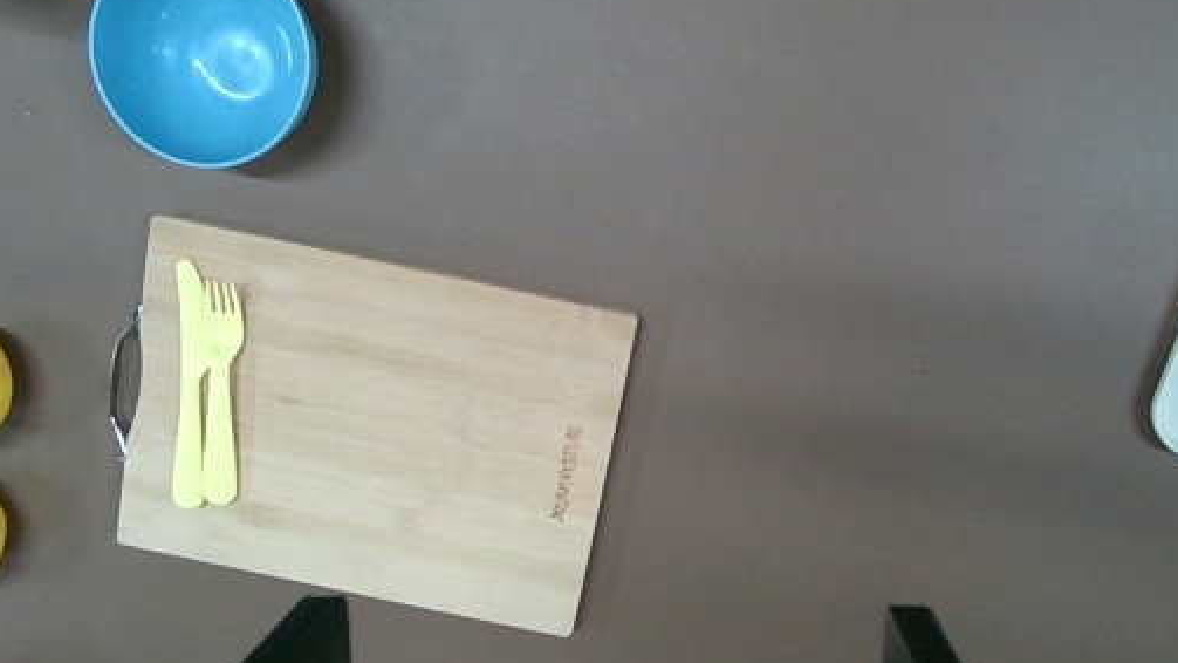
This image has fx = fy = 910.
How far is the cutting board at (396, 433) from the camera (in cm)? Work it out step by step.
Physical span: about 32.5 cm
Endpoints: (142, 381), (605, 476)
Span in pixels = sqrt((605 - 142)^2 + (476 - 381)^2) = 473 px
Depth = focal length * physical span / span in pixels = 910 * 32.5 / 473 = 62.5 cm
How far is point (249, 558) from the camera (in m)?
0.642
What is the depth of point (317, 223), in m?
0.610
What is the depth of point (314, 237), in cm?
61.2
